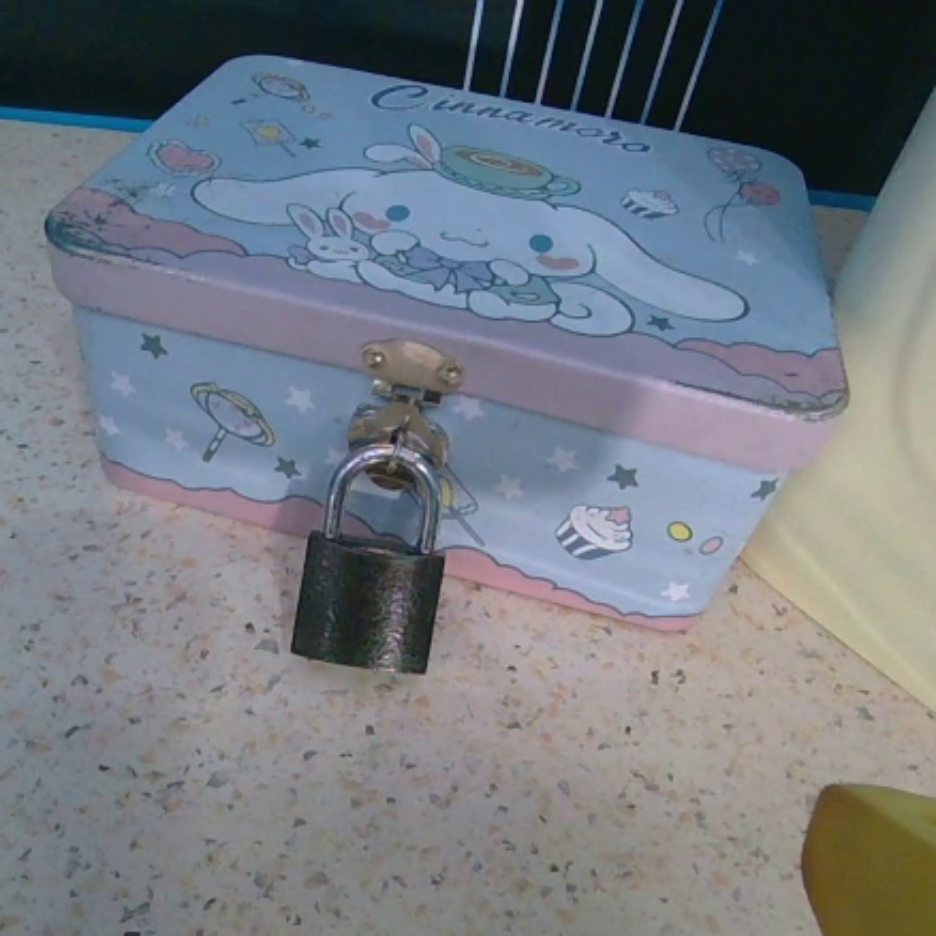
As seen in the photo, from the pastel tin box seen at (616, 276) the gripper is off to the left.
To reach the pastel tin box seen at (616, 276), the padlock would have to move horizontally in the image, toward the right.
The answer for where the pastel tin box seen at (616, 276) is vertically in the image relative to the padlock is up.
